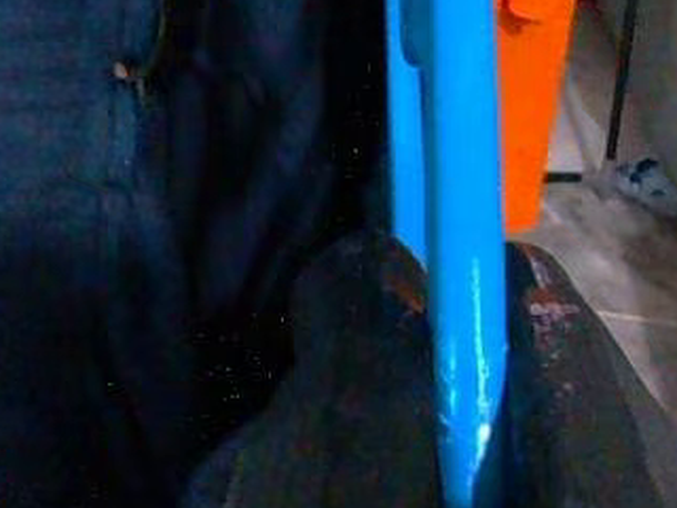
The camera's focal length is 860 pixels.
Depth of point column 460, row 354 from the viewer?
It's 6.8 cm away.

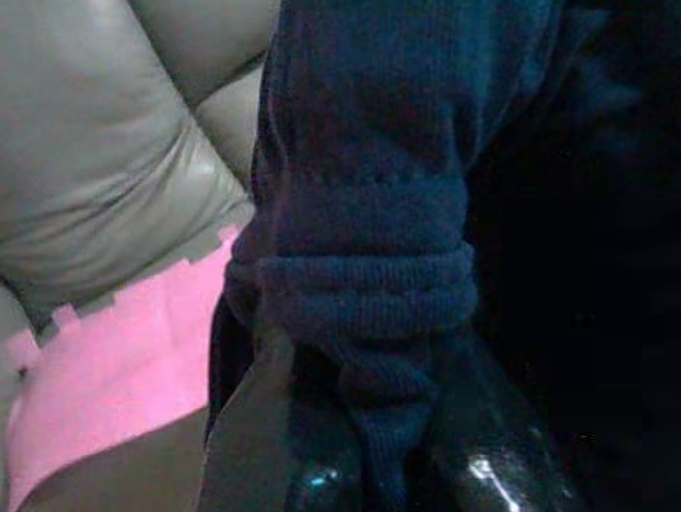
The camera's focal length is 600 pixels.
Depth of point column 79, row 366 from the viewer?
It's 89.0 cm away.

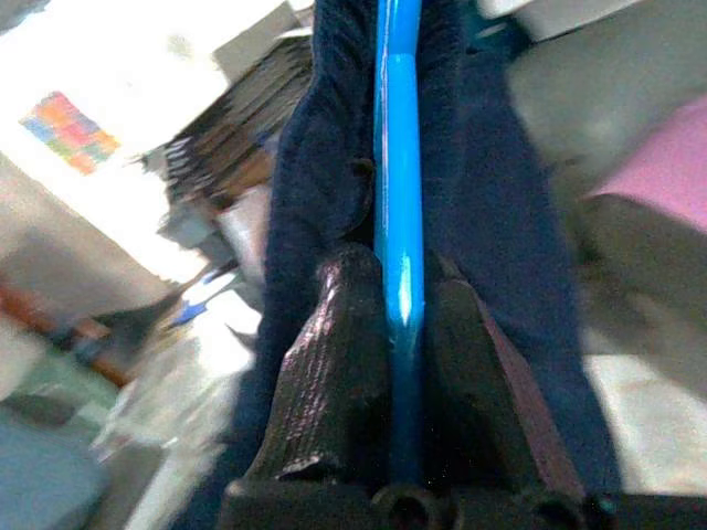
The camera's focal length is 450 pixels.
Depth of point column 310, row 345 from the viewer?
It's 6.5 cm away.

